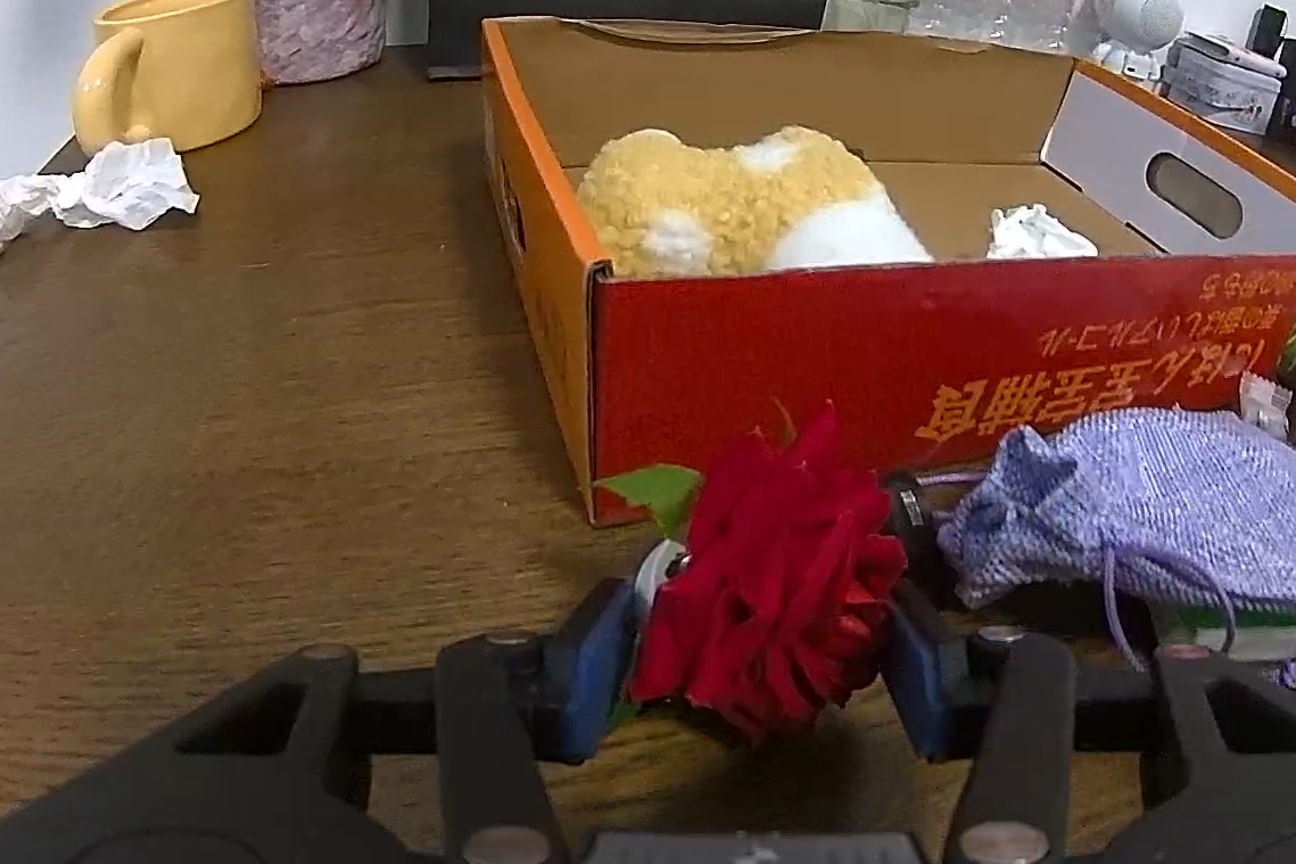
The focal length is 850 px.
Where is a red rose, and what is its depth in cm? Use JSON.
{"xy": [781, 597], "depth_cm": 12.8}
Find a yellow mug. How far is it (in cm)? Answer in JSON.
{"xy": [172, 67], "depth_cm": 33.0}
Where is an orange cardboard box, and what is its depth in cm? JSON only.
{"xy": [991, 358], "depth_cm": 21.4}
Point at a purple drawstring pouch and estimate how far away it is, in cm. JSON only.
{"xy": [1185, 517], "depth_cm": 17.2}
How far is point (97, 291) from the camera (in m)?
0.25
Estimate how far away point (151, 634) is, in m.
0.15
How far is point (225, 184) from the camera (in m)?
0.33
